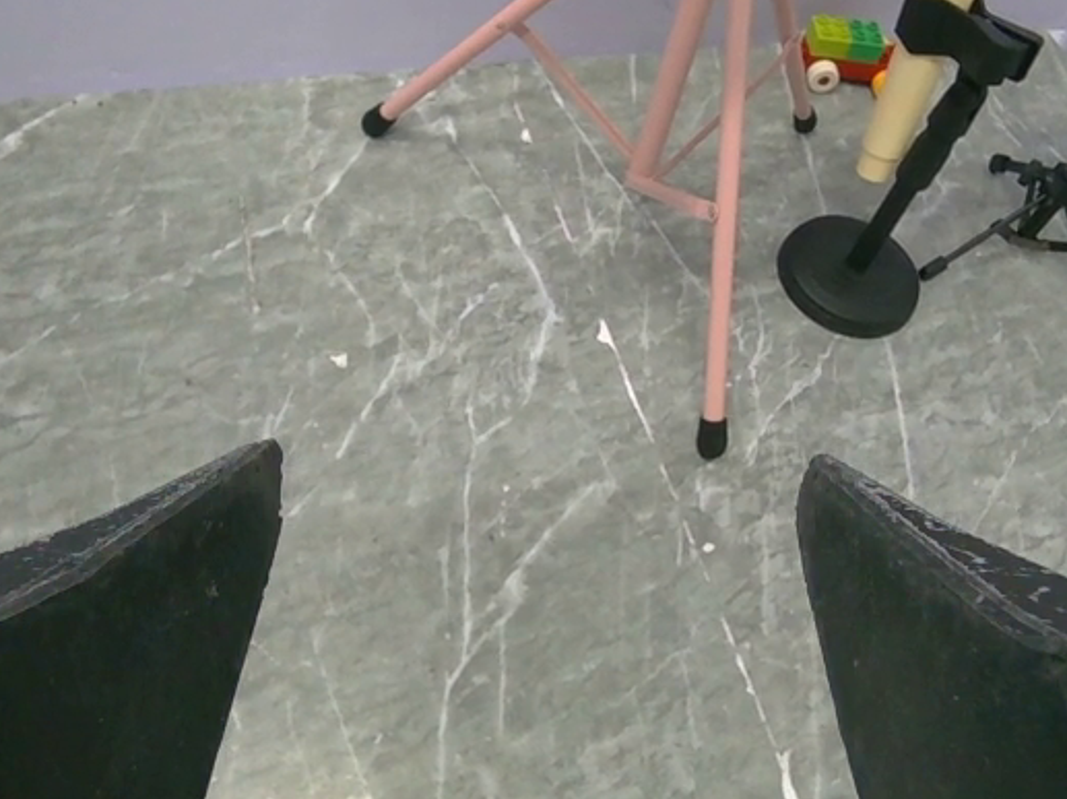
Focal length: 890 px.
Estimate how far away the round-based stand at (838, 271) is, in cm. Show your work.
Real size: about 10.8 cm
Edge pixels: (785, 239), (910, 315)
Size in the image = sqrt((910 - 785)^2 + (315 - 239)^2) = 146 px
Distance from the camera = focal length * real size / size in the image = 890 * 10.8 / 146 = 65.8 cm
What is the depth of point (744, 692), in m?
0.50
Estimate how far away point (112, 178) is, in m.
0.62
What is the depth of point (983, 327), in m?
0.68
